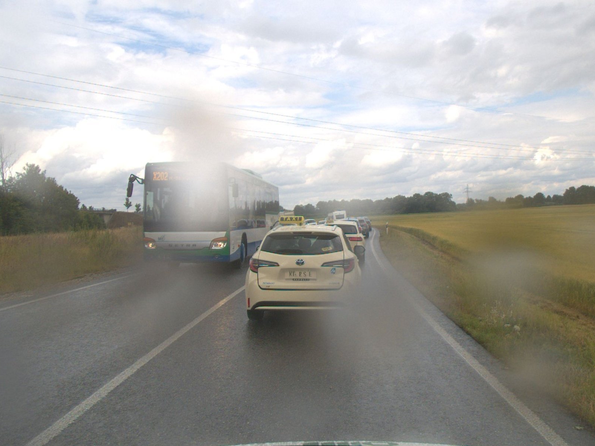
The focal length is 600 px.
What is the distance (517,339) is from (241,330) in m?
3.72

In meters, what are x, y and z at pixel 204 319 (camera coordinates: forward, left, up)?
(9.37, 1.44, -1.43)

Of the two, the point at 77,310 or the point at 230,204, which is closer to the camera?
the point at 77,310

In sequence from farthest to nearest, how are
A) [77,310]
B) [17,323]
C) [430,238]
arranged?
[430,238]
[77,310]
[17,323]

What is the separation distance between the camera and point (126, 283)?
1485cm

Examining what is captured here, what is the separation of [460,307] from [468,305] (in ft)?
0.57

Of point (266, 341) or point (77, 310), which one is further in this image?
point (77, 310)

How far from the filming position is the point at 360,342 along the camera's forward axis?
791 cm

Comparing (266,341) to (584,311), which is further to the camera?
(584,311)

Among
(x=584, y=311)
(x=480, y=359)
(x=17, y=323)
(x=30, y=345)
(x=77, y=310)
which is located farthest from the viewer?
(x=584, y=311)

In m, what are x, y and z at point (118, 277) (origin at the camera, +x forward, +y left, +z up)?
(16.77, 4.95, -1.43)

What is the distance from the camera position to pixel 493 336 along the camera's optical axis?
7.49 metres

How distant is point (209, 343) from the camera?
24.8 ft

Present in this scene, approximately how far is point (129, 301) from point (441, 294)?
244 inches

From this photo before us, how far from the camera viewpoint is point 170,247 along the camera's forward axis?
1779cm

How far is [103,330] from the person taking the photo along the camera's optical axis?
28.4 feet

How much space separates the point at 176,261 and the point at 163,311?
770 cm

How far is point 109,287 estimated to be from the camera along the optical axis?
14.0 metres

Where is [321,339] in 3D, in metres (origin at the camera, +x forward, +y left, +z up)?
(8.05, -0.32, -1.49)

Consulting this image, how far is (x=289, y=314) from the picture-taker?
9706 millimetres

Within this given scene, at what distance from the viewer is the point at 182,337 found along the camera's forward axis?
319 inches

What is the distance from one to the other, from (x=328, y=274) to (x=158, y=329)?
2614 mm

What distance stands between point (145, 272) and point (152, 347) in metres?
10.9
